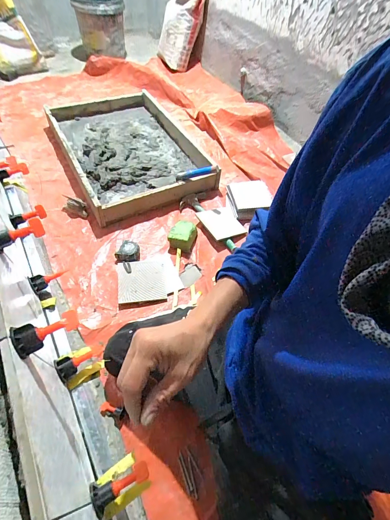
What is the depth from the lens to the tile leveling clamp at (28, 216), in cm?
52.9
